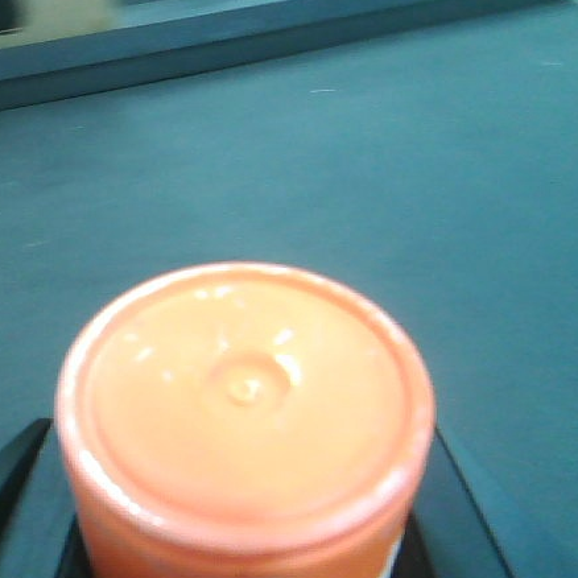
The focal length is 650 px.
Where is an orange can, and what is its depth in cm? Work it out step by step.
Location: (246, 407)
Edges: (61, 440), (430, 440)
Size in pixels = 430 − 61 = 369 px
Physical size ≈ 4.6 cm
Depth = focal length × physical size ÷ size in pixels = 650 × 4.6 ÷ 369 = 8.1 cm
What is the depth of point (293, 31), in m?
0.856
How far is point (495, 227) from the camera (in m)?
0.621
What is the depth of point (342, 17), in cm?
86.7
